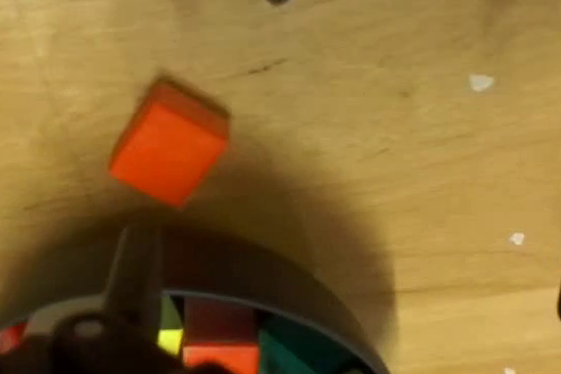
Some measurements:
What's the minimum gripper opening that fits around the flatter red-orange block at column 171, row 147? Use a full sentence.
The real-world width of the flatter red-orange block at column 171, row 147 is close to 3.0 cm.
